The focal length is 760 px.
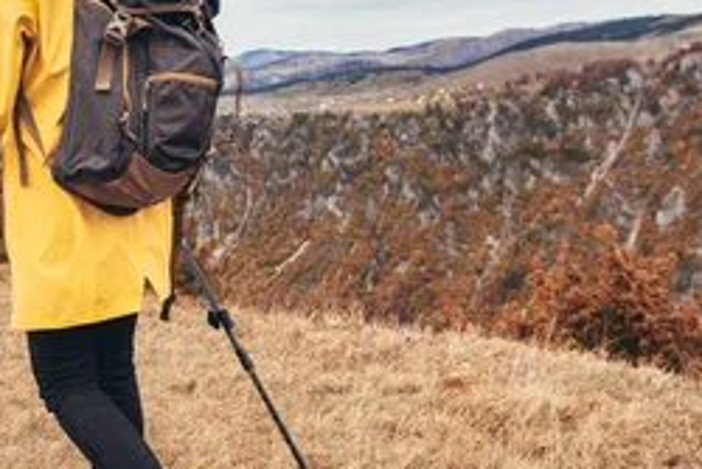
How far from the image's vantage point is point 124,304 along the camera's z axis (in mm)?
2420

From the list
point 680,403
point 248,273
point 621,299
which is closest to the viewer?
point 680,403

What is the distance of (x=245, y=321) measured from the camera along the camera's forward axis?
733cm

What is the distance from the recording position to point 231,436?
14.2ft

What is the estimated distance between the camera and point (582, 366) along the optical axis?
5.80 meters

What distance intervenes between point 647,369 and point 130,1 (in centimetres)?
495

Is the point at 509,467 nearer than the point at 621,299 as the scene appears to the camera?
Yes

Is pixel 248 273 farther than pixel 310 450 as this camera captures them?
Yes

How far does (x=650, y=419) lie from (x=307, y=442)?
1.72 meters

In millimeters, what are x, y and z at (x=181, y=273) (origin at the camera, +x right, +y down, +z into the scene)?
(-2401, 546, 10343)

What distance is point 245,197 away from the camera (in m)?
4.29

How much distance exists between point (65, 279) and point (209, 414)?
2682 mm

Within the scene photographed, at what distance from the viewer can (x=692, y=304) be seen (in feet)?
28.6

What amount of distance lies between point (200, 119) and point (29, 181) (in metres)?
0.60

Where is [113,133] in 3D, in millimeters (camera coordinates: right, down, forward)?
(-712, -304, 2159)

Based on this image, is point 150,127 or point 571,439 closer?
point 150,127

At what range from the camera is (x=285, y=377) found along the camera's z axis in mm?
5500

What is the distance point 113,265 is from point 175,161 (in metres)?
0.41

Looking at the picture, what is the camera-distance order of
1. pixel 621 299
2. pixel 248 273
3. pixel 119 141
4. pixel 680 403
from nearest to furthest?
1. pixel 119 141
2. pixel 680 403
3. pixel 621 299
4. pixel 248 273

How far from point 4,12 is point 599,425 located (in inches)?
141

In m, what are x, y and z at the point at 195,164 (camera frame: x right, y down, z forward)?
(-0.52, -0.23, 2.44)

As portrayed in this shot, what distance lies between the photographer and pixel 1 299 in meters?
8.58

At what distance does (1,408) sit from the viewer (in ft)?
15.9
